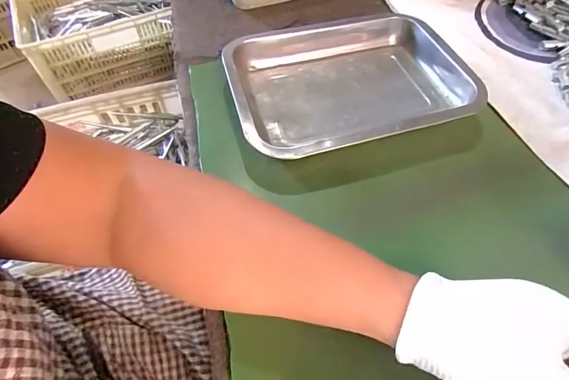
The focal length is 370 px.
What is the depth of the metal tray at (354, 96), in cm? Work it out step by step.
Endpoints: (239, 120), (468, 66)
True size ≈ 26.4 cm
Size in pixels = √((468 - 239)² + (120 - 66)²) = 235 px
Depth = focal length × true size / size in pixels = 370 × 26.4 / 235 = 41.6 cm
